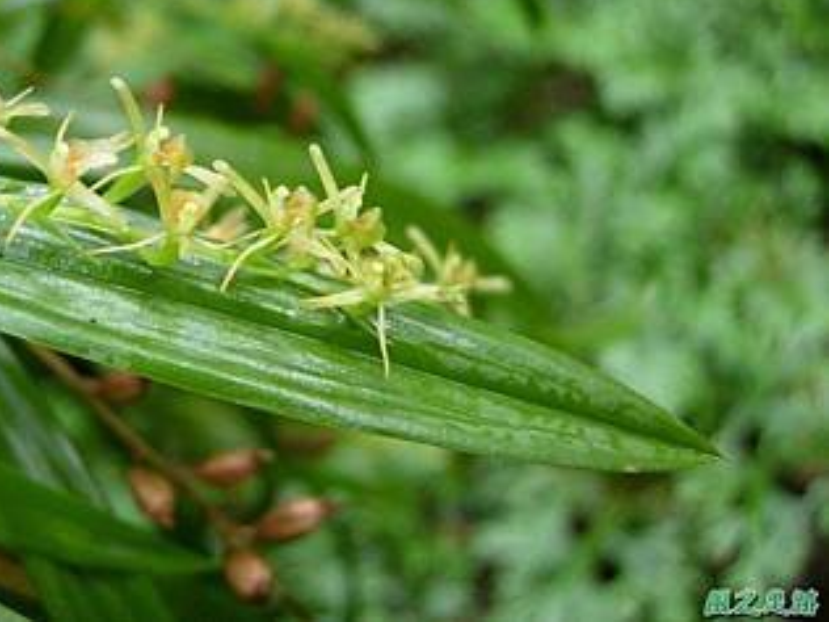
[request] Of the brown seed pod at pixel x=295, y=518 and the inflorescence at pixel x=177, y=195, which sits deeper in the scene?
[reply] brown seed pod
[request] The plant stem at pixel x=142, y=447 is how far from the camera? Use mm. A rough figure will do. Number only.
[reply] 153
